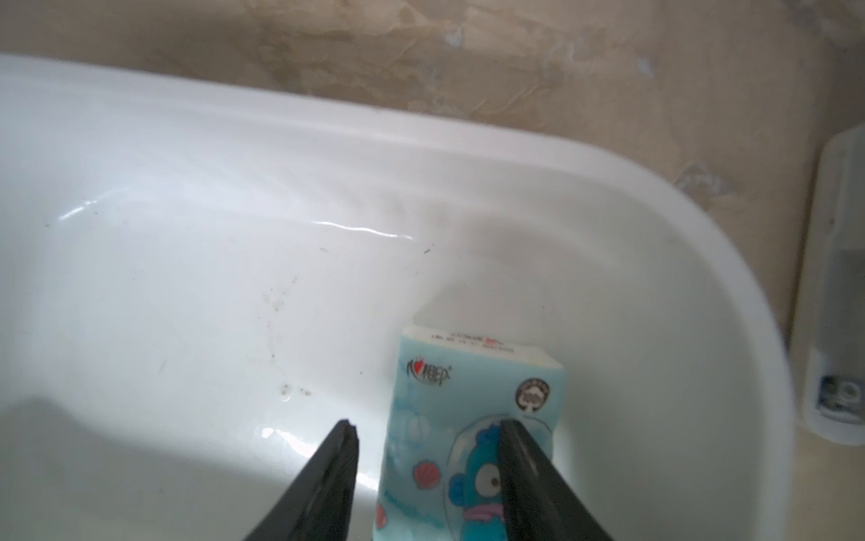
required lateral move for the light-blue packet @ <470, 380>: right
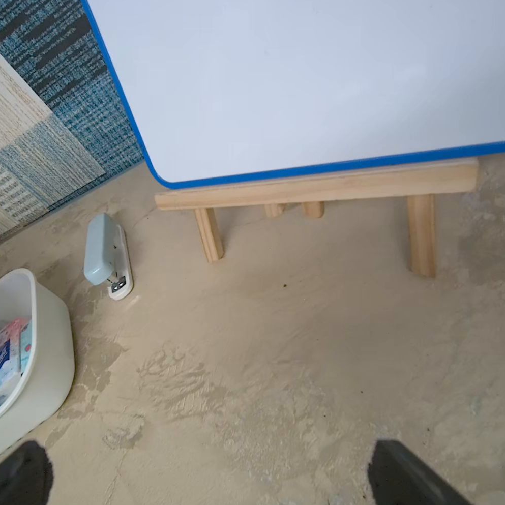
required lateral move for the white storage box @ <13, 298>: left
